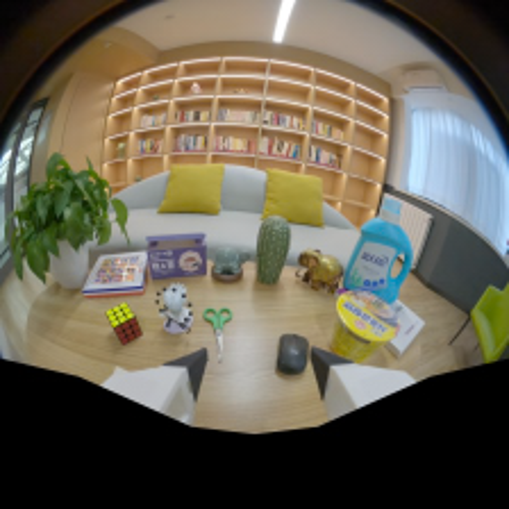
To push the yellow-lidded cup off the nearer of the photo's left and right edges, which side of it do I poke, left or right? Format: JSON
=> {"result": "left"}
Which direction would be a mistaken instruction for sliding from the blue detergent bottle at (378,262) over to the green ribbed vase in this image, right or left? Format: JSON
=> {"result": "right"}
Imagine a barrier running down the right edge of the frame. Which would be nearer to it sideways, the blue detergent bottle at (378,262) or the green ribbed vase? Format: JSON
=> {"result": "the blue detergent bottle"}
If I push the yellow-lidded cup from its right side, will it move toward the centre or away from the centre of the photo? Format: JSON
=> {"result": "toward the centre"}
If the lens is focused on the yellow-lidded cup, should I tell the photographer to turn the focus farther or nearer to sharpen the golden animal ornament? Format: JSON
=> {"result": "farther"}
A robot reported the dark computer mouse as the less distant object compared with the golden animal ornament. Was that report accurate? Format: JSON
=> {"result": "yes"}
